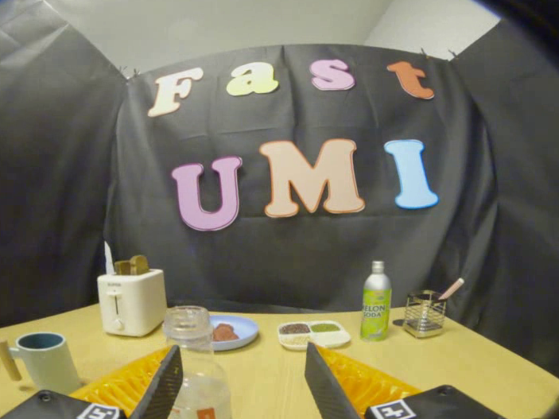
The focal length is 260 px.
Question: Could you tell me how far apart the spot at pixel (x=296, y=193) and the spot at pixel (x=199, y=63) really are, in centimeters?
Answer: around 122.4 centimeters

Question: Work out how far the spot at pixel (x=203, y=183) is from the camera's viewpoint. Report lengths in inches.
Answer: around 45.5 inches

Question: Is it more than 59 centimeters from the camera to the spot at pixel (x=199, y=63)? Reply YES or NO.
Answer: YES

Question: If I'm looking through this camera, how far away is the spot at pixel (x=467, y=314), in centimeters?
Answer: around 72.0 centimeters

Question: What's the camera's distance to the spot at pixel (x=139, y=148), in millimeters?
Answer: around 1293 millimeters

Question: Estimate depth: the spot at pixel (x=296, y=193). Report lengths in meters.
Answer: around 1.038 meters

